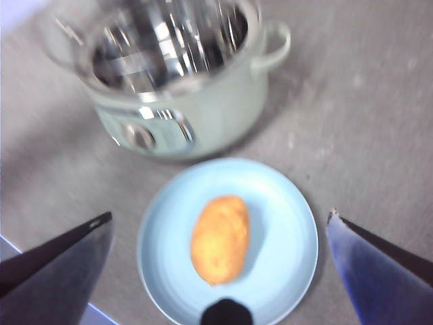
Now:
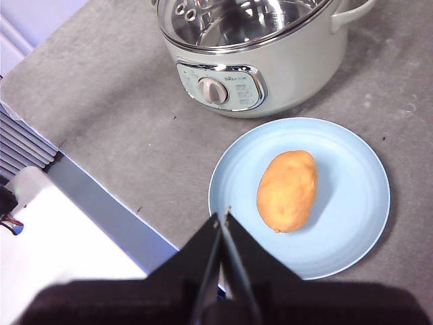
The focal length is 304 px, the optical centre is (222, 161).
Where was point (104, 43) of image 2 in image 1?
[18, 81]
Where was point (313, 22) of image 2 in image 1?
[234, 71]
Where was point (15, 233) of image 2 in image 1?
out of view
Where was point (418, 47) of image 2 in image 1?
[331, 89]
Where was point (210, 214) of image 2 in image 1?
[141, 272]
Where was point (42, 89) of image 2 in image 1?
out of view
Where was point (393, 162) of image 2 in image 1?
[318, 200]
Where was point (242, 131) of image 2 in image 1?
[173, 174]
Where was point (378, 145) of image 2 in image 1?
[303, 184]
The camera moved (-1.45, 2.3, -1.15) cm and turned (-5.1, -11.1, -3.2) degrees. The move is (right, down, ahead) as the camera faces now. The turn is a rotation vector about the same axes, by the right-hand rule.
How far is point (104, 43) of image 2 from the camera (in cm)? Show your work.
Same point in image 1: (18, 81)
Lens distortion: small
Without the rotation = (18, 81) rotated by (5.1, 11.1, 3.2) degrees = (95, 52)
Shift in x = 95 − 104 = -9 px, too small to triangulate
Estimated depth ≈ 65.9 cm
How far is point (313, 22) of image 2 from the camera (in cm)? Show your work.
Same point in image 1: (234, 71)
Lens distortion: small
Without the rotation = (234, 71) rotated by (5.1, 11.1, 3.2) degrees = (302, 40)
Shift in y = 40 − 22 = 18 px
Pixels from centre = 40 − 161 = -121 px
Depth = (focal length × move down − pixels from centre × move ahead) / shift = (304 × 2.3 − (-121) × (-1.15)) / 18 = (699.2 − 139.15) / 18 = 560.05 / 18 = 31.1 cm
